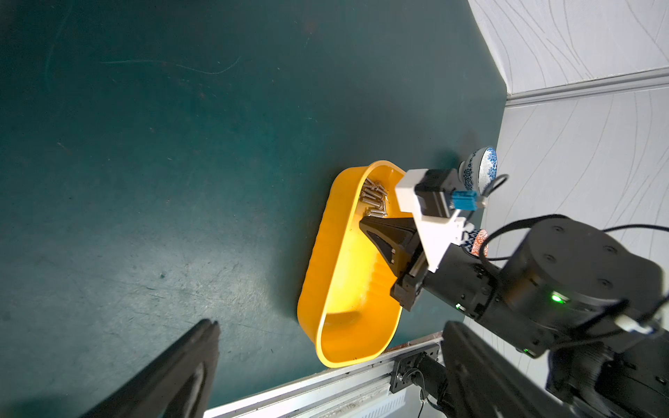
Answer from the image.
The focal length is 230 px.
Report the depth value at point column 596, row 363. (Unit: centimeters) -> Measured from the camera, point column 596, row 363 is 15.8 cm away.
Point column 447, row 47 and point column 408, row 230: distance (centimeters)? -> As the crow flies, point column 447, row 47 to point column 408, row 230 is 40.1 cm.
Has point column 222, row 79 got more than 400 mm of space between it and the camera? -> No
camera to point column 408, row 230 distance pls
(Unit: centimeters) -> The estimated depth of point column 408, row 230 from the camera is 25.7 cm.
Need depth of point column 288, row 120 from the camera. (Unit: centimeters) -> From where the picture was taken, point column 288, row 120 is about 26.5 cm away.
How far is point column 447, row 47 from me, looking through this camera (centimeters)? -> In this image, the depth of point column 447, row 47 is roughly 46.0 cm.
